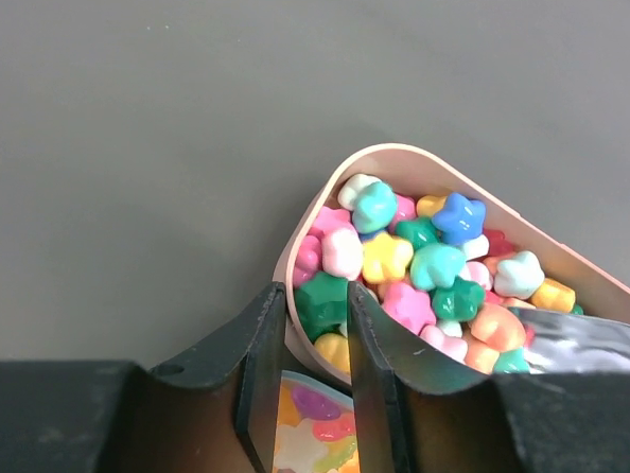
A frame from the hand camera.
Point (169, 241): more than 0.094 m from the lens or not? -> yes
Tell me the distance from the viewpoint to point (159, 209). Give it in metres. -> about 0.178 m
farther from camera: point (67, 351) or point (234, 161)? -> point (234, 161)
Roughly how far is point (67, 351) from point (234, 161) in the actual scene, in metres? -> about 0.104 m
What is the depth value of point (325, 14), in metres? -> about 0.230 m
Distance of point (505, 58) from the lens, in metres? -> about 0.264 m
Guess how far point (445, 137) is from the lens. Give it in metres. -> about 0.234 m
